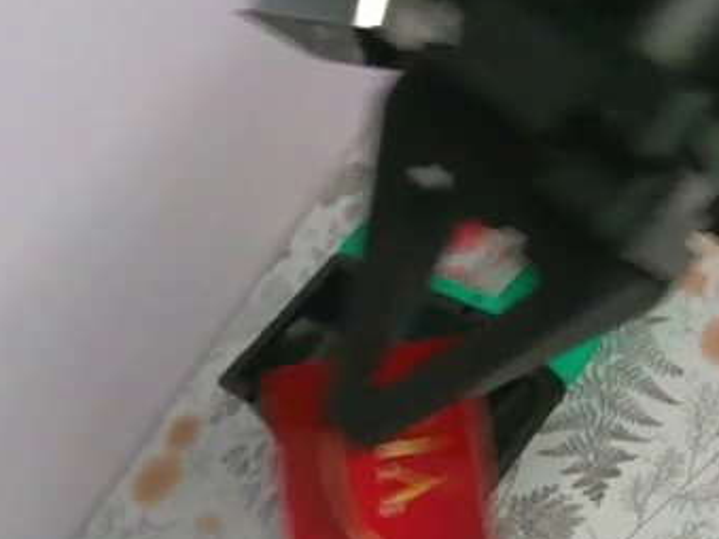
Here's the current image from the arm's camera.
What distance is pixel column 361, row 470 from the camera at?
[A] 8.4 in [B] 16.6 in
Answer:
A
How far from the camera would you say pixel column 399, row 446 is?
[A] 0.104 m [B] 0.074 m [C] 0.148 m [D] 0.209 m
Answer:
D
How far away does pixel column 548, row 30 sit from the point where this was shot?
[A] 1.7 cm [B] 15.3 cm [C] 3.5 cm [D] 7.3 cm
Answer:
B
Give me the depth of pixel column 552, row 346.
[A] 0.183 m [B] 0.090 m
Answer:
A
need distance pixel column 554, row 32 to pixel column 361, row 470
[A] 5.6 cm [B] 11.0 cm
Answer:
B
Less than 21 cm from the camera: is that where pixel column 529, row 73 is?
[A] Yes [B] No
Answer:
A
